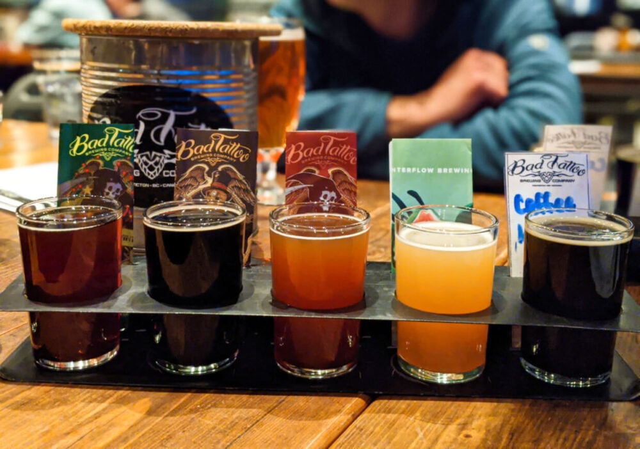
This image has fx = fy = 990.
The wooden lid on can near [171, 28] appears at a camera distance of 0.72 m.
Tip to tip, the wooden lid on can near [171, 28] measures about 0.16 m.
The overall length of the tasting glass near [443, 288] works out to 0.11 m.
The maximum extent of the drinking glass in background near [278, 100] is roughly 0.18 m.
The estimated width of the metal tin can near [168, 86] is 0.16 m.
A grasp on the tasting glass near [443, 288] requires a jaw opening of about 0.06 m.
